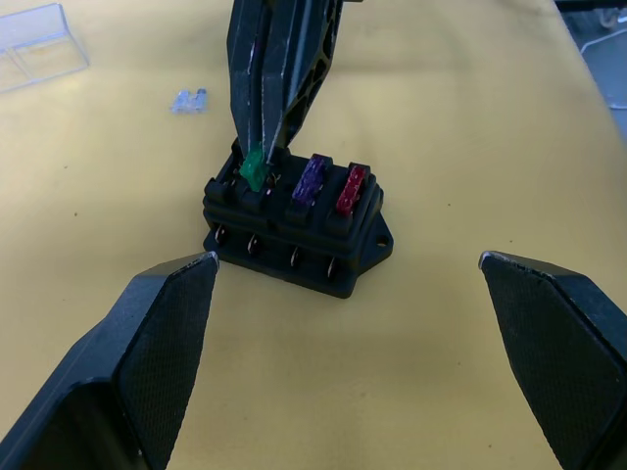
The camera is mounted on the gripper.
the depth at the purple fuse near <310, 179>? 14 centimetres
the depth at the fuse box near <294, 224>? 14 centimetres
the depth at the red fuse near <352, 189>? 13 centimetres
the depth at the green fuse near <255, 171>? 14 centimetres
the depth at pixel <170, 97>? 21 centimetres
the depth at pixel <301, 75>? 12 centimetres
